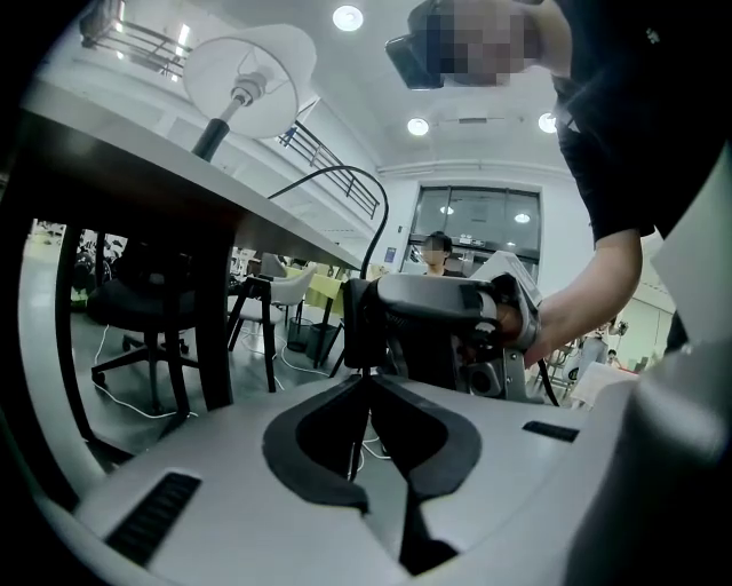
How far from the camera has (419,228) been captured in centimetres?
473.2

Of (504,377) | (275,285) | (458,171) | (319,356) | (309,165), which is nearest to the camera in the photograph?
(504,377)

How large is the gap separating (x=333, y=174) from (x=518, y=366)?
469.9cm

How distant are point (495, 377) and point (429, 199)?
18.663 feet

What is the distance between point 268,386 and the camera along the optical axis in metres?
0.88

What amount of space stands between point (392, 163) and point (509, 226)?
155.17 inches

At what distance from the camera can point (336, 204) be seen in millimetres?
3769

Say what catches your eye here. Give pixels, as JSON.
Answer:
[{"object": "desk", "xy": [137, 156]}]

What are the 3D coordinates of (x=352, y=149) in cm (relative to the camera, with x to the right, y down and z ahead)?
(-34.2, -392.4, 390.9)

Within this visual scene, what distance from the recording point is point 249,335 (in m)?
1.43

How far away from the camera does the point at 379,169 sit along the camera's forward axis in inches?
191.53

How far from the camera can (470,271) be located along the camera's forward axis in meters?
3.85

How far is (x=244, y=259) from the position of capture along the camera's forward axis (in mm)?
2570

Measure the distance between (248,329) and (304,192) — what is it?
2882 mm

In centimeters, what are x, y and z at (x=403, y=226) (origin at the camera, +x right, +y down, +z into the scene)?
(108.1, -191.4, 469.4)

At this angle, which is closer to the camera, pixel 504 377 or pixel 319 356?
pixel 504 377

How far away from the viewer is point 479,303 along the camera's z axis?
0.12 metres
